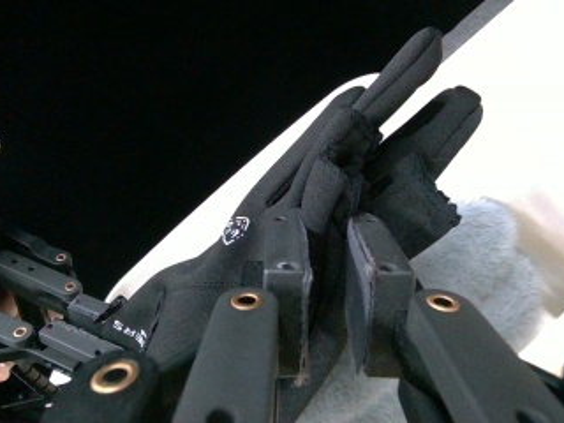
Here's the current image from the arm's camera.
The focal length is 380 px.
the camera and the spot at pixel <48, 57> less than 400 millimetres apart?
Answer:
No.
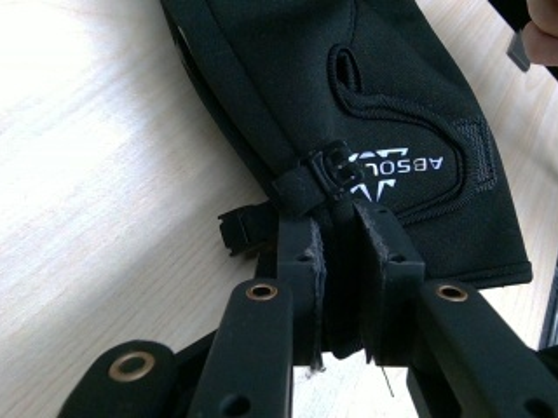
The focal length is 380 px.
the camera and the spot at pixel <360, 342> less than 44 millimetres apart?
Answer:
No.
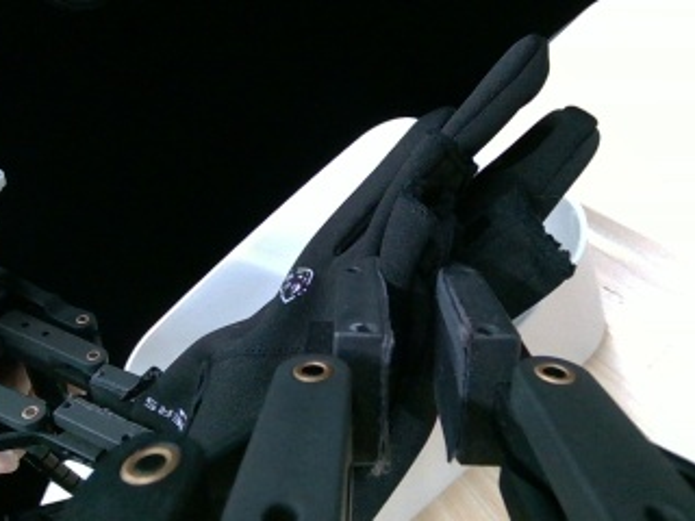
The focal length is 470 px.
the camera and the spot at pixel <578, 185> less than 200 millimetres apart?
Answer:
No.
